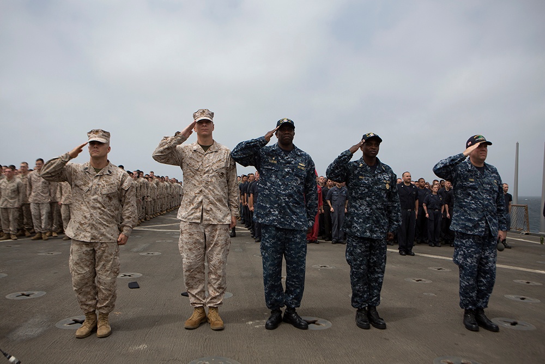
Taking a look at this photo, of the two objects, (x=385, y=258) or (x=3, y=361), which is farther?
(x=385, y=258)

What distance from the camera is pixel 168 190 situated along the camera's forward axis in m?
26.8

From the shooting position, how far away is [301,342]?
339cm

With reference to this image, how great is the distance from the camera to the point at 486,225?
4.00 meters

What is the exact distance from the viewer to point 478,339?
11.8 feet

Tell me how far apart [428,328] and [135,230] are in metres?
11.9

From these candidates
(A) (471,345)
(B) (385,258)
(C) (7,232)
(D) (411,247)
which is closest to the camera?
(A) (471,345)

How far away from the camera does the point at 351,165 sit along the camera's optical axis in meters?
4.11

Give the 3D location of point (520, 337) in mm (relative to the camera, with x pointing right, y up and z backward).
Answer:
(2502, -1569, -3629)

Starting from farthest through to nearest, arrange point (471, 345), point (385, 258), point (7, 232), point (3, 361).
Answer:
point (7, 232)
point (385, 258)
point (471, 345)
point (3, 361)

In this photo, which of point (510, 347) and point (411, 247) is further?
point (411, 247)

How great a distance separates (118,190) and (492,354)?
3899 millimetres

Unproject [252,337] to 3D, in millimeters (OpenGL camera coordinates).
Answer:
(-199, -1511, -3494)

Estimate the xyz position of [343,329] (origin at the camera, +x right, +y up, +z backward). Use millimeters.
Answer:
(737, -1537, -3752)

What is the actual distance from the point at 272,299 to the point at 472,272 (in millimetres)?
2235

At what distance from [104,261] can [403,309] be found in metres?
3.52

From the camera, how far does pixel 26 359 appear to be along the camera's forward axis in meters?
2.95

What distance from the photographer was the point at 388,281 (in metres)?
6.00

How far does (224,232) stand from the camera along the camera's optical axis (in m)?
3.84

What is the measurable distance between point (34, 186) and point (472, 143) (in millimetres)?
11751

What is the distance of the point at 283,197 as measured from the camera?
3.86 m

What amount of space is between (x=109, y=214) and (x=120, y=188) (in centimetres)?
29

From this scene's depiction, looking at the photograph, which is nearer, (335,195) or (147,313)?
(147,313)
